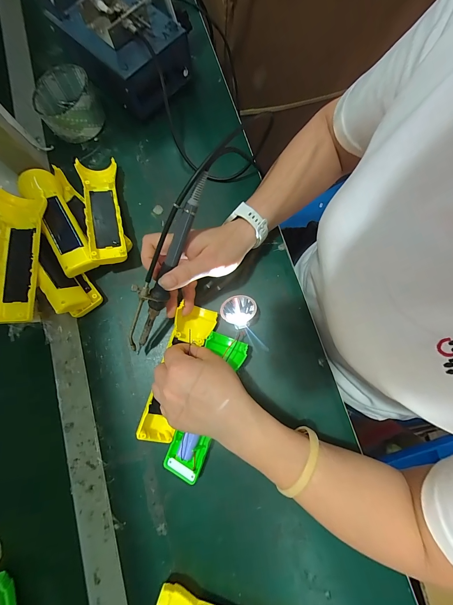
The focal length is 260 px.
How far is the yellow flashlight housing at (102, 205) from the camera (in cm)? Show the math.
Opposite edges: (97, 170), (113, 264)
Real span parallel to the image plane ≈ 12.9 cm
Apparent span = √((113 - 97)² + (264 - 170)²) = 95 px
Depth = focal length × real span / apparent span = 260 × 12.9 / 95 = 35.3 cm
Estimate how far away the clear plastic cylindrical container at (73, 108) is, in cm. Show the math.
Opposite edges: (49, 69), (86, 142)
Real span parallel to the image plane ≈ 12.2 cm
Apparent span = √((86 - 49)² + (142 - 69)²) = 82 px
Depth = focal length × real span / apparent span = 260 × 12.2 / 82 = 38.7 cm
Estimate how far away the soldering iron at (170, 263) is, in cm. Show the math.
Opposite edges: (195, 181), (138, 351)
Real span parallel to the image plane ≈ 18.7 cm
Apparent span = √((195 - 138)² + (351 - 181)²) = 179 px
Depth = focal length × real span / apparent span = 260 × 18.7 / 179 = 27.2 cm
